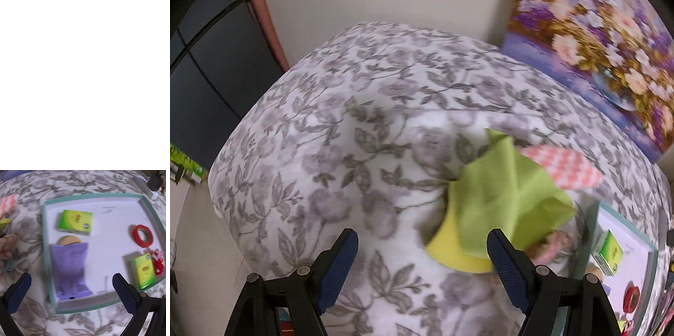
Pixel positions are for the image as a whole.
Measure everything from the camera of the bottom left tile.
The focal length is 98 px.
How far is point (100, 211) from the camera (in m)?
0.22
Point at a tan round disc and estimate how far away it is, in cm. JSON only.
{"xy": [69, 239], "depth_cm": 17.8}
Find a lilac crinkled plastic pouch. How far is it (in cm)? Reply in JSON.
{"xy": [70, 268], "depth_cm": 14.1}
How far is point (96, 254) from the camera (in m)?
0.18
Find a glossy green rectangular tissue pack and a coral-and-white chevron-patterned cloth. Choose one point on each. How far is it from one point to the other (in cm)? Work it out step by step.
Glossy green rectangular tissue pack: at (75, 222), depth ≈ 18.1 cm
Coral-and-white chevron-patterned cloth: at (5, 207), depth ≈ 15.2 cm
Offset in the image plane ≈ 14.2 cm
Depth offset = 18.1 − 15.2 = 2.9 cm
Straight-line distance = √(offset in the image plane² + depth offset²) = √(14.2² + 2.9²) = 14.5 cm
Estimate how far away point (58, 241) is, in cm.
19.6
